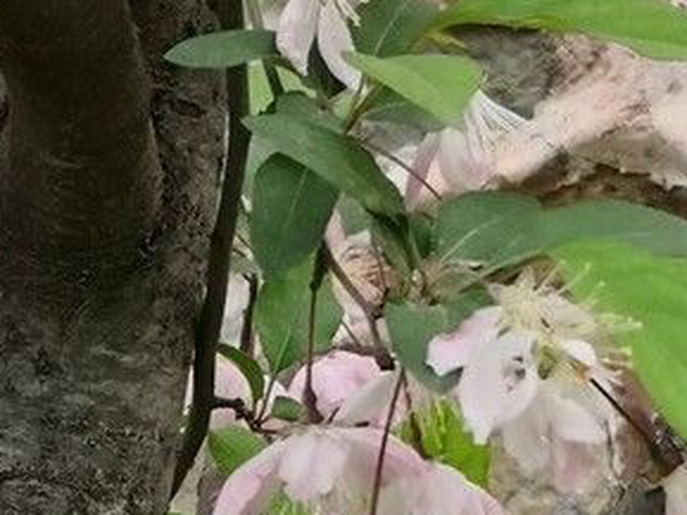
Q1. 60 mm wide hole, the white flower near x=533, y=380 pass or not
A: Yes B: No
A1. A

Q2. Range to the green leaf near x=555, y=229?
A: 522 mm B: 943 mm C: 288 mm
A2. A

